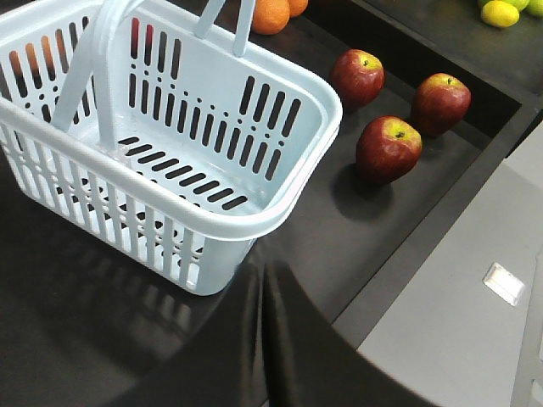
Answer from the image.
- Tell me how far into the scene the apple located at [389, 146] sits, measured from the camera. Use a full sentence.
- The apple located at [389, 146] appears at a camera distance of 47.1 cm.
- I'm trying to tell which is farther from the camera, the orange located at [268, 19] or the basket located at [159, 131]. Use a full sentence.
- In this photo, of the orange located at [268, 19] and the basket located at [159, 131], the more distant one is the orange.
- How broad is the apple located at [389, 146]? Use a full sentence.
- The true width of the apple located at [389, 146] is 6.8 cm.
